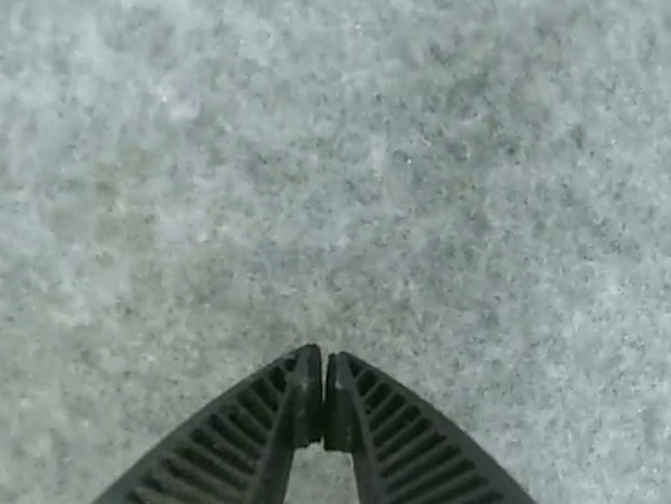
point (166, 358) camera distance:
0.129 meters
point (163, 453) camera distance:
0.095 meters
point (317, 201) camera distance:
0.138 meters
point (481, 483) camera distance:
0.091 meters
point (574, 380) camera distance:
0.154 meters
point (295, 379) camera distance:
0.116 meters
